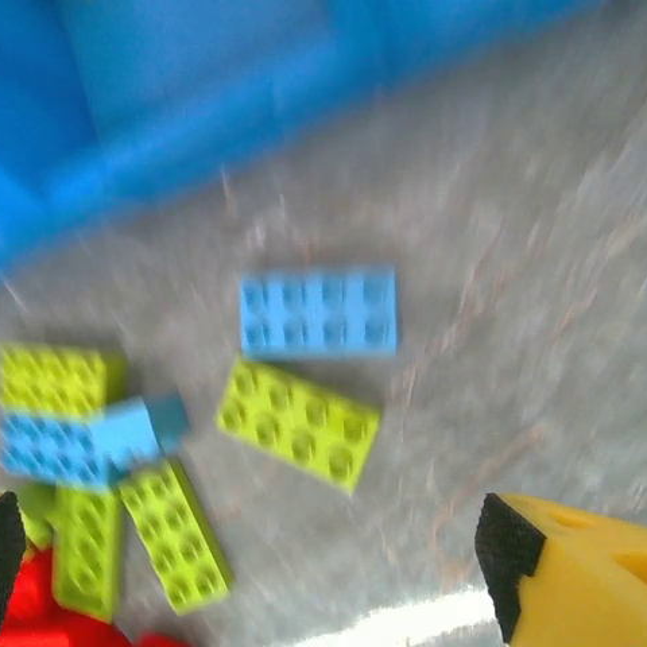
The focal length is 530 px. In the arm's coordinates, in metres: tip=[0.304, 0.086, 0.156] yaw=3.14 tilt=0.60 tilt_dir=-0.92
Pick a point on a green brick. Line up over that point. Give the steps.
Green brick: at (298, 423)
Going straight down, the gripper lands at: (369, 412)
Gap right in the picture ≈ -0.028 m
Gap up in the picture ≈ -0.006 m
Picture right, in the arm's axes = (cos(yaw), sin(yaw)) = (cos(3.14), sin(3.14)) = (-1.000, 0.002)
Picture up, in the arm's axes = (-sin(yaw), cos(yaw)) = (-0.002, -1.000)
Move = gap right × picture right + gap up × picture up = -0.028 × (-1.000, 0.002) + (-0.006) × (-0.002, -1.000) = (0.028, 0.006) m
New position = tip + move = (0.304, 0.086) + (0.028, 0.006) = (0.332, 0.092) m
Distance to move = √(0.028² + 0.006²) = 0.029 m
Lined up before the move (within 0.02 m)? 0.029 ≥ 0.02, so no
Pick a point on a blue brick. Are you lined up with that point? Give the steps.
Blue brick: at (318, 312)
Going straight down, the gripper lands at: (369, 412)
Gap right in the picture ≈ -0.019 m
Gap up in the picture ≈ 0.039 m
Picture right, in the arm's axes = (cos(yaw), sin(yaw)) = (cos(3.14), sin(3.14)) = (-1.000, 0.002)
Picture up, in the arm's axes = (-sin(yaw), cos(yaw)) = (-0.002, -1.000)
Move = gap right × picture right + gap up × picture up = -0.019 × (-1.000, 0.002) + 0.039 × (-0.002, -1.000) = (0.019, -0.039) m
New position = tip + move = (0.304, 0.086) + (0.019, -0.039) = (0.323, 0.047) m
Distance to move = √(0.019² + (-0.039)²) = 0.043 m
Lined up (within 0.02 m)? 0.043 ≥ 0.02, so no
